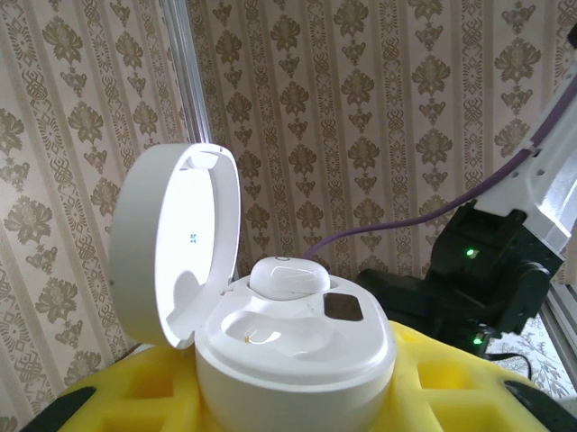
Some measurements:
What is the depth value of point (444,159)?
69.6 centimetres

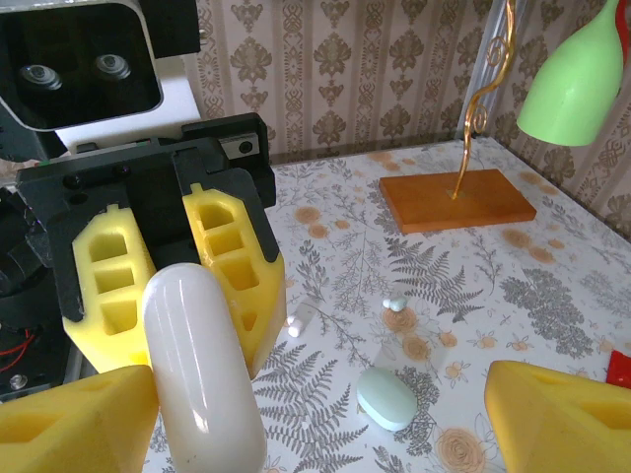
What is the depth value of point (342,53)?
67.0 centimetres

